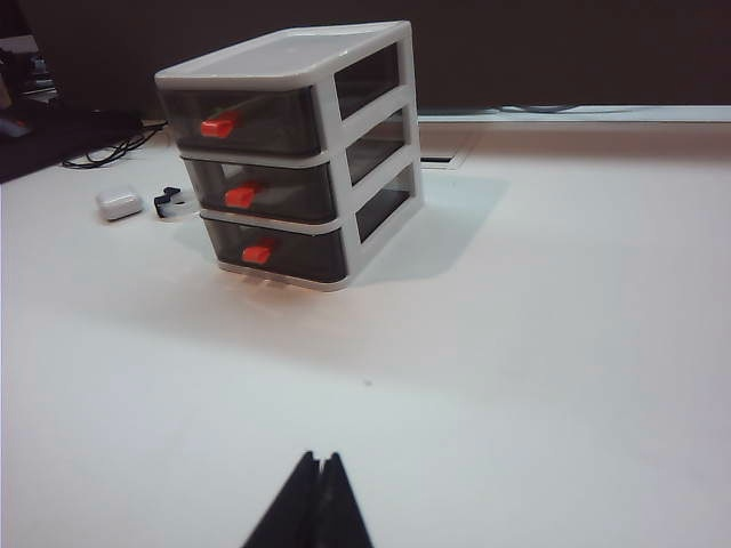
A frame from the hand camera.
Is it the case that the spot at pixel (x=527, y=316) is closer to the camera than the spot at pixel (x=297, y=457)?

No

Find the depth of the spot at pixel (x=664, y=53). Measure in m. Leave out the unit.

0.550

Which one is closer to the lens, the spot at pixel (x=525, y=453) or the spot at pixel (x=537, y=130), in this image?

spot at pixel (x=525, y=453)

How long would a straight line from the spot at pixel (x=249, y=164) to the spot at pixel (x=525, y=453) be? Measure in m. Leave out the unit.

0.246

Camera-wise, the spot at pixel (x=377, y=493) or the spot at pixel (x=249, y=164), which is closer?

spot at pixel (x=377, y=493)

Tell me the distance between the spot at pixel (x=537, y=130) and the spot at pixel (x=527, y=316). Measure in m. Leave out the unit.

0.359

